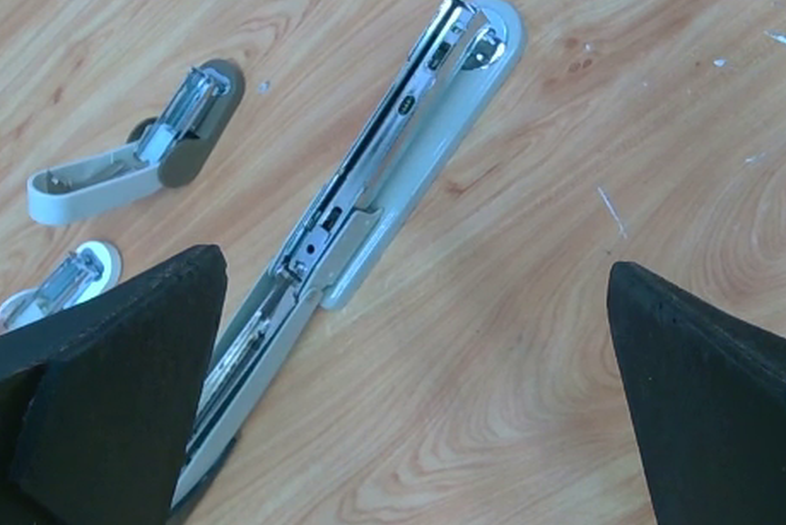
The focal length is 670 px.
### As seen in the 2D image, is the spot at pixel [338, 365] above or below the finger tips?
Below.

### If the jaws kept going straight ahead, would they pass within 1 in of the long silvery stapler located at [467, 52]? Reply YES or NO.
NO.

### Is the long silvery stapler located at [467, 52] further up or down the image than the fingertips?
Up.

